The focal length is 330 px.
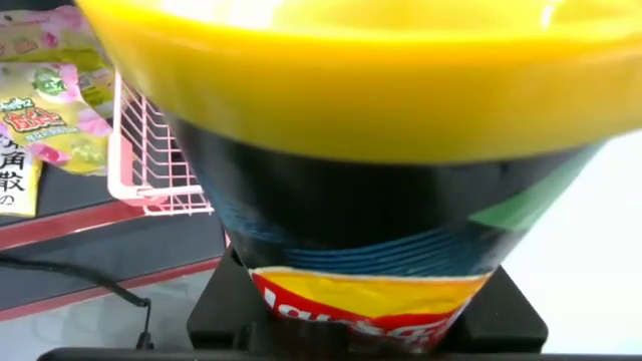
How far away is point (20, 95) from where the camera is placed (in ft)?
1.398

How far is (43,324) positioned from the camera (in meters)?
0.899

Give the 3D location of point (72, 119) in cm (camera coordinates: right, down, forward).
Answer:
(-33.9, -8.4, 45.2)

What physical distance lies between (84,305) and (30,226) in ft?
1.644

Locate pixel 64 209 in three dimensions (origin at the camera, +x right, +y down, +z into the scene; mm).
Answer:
(-420, 46, 542)

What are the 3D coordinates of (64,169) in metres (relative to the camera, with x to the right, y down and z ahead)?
(-0.418, -0.018, 0.540)

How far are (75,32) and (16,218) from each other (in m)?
0.312

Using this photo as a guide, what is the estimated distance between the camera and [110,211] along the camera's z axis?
559mm

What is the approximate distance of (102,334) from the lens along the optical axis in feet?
2.981

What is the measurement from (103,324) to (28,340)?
0.186m

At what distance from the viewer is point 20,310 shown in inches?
33.80

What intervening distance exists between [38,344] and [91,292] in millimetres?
216

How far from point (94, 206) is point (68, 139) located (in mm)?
120

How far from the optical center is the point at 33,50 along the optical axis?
1.517 feet

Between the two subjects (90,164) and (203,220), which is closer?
(90,164)

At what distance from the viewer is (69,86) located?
0.417 metres

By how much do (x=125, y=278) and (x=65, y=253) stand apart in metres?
0.179

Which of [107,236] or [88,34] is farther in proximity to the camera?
[107,236]

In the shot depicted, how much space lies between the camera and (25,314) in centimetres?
87.2

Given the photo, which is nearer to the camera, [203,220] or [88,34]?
[88,34]

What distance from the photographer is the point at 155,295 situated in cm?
95.3
